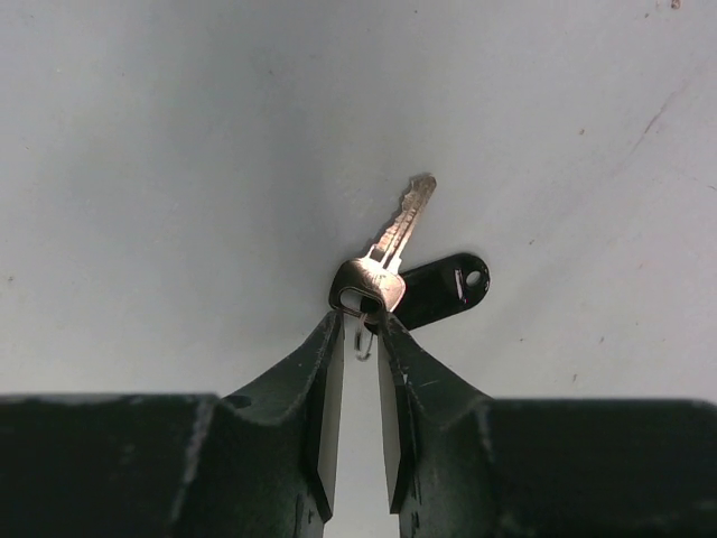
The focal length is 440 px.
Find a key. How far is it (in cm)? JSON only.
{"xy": [372, 277], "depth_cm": 14.8}
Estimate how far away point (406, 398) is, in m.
0.08
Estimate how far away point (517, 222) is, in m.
0.16
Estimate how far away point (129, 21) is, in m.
0.11
